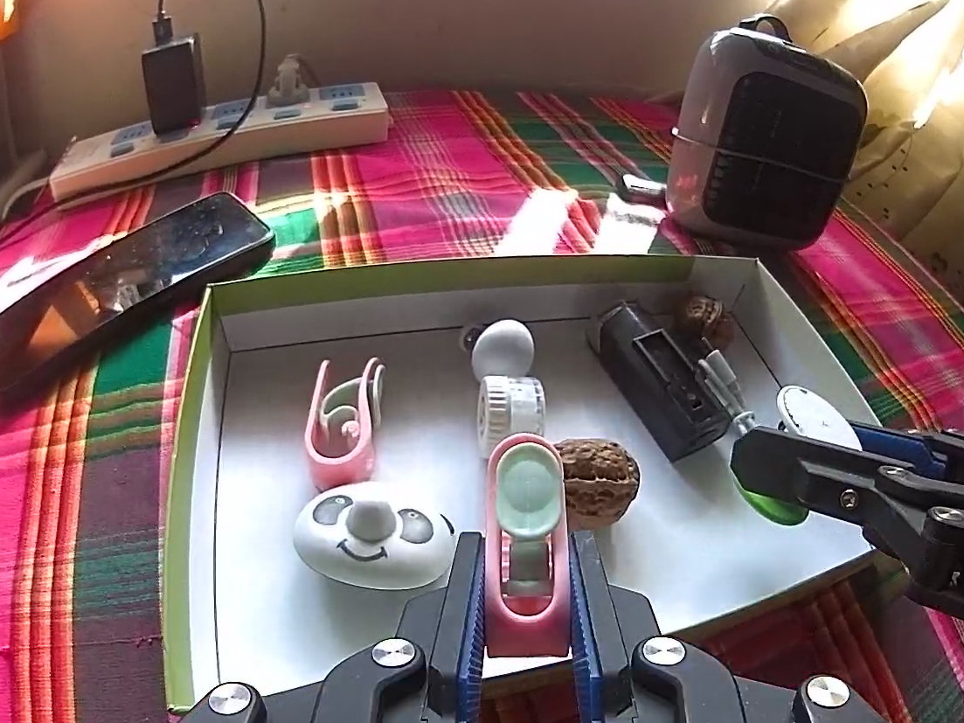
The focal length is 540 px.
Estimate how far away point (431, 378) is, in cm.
20.1
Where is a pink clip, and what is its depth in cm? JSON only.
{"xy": [523, 506], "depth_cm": 11.4}
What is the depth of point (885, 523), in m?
0.100
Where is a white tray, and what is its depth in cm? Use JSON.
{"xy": [208, 480], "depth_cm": 15.0}
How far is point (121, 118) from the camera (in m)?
0.349
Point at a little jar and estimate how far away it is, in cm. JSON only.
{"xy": [511, 406], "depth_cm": 16.6}
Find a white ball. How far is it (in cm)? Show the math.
Pixel: (502, 340)
Edges: (471, 351), (534, 346)
Apparent span = √((534 − 471)² + (351 − 346)²) = 63 px
Real span ≈ 2.3 cm
Depth = focal length × real span ÷ apparent span = 540 × 2.3 ÷ 63 = 19.7 cm
